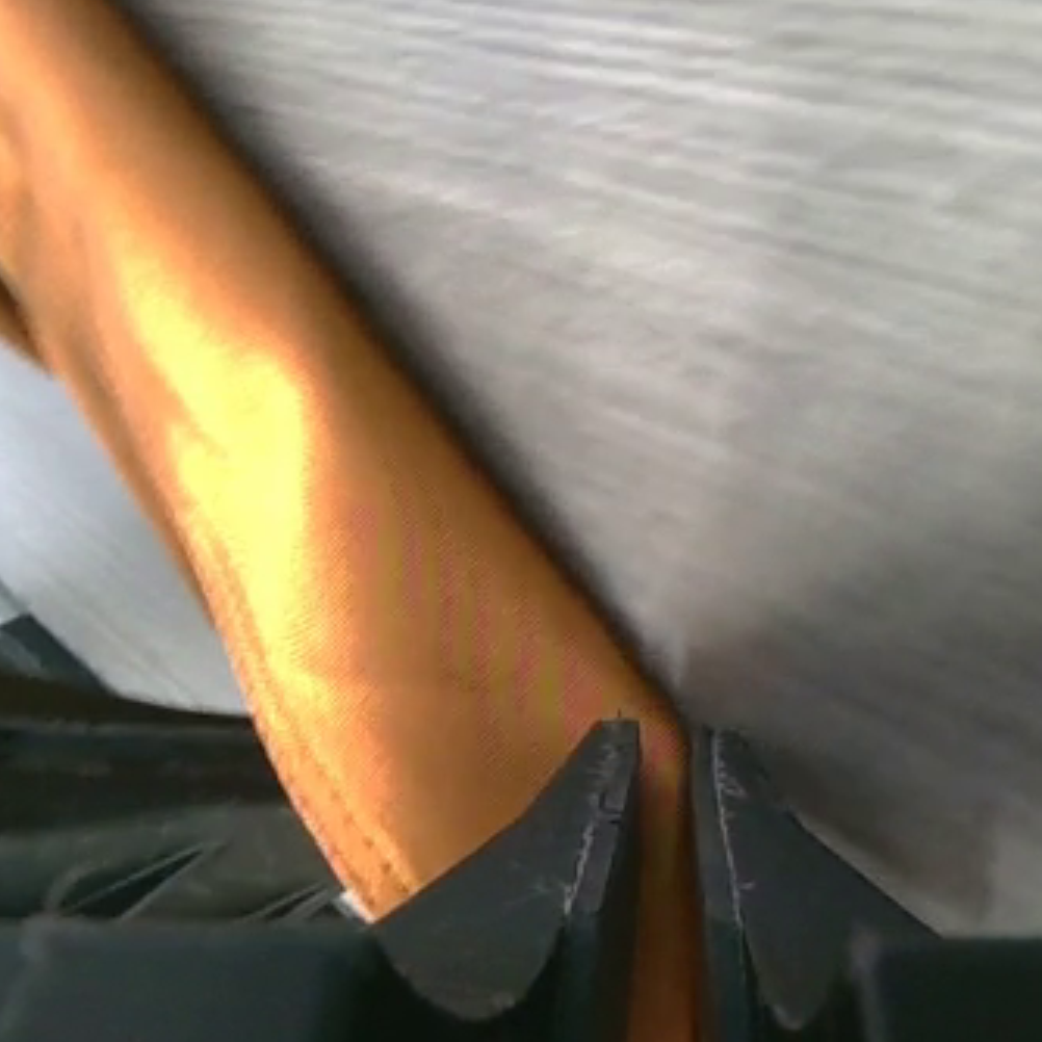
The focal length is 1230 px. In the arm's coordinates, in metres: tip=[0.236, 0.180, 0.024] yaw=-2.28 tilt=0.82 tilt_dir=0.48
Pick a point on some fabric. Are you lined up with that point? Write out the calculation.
Fabric: at (416, 653)
Spot straight below the gripper: (660, 750)
Gap right in the image ≈ -0.029 m
Gap up in the image ≈ 0.006 m
Image right, in the arm's axes = (cos(yaw), sin(yaw)) = (cos(-2.28), sin(-2.28)) = (-0.651, -0.759)
Image up, in the arm's axes = (-sin(yaw), cos(yaw)) = (0.759, -0.651)
Move = gap right × image right + gap up × image up = -0.029 × (-0.651, -0.759) + 0.006 × (0.759, -0.651) = (0.023, 0.018) m
Goal = tip + move = (0.236, 0.180) + (0.023, 0.018) = (0.259, 0.198) m
Length of the move = √(0.023² + 0.018²) = 0.029 m
Lined up (within 0.02 m)? 0.029 ≥ 0.02, so no
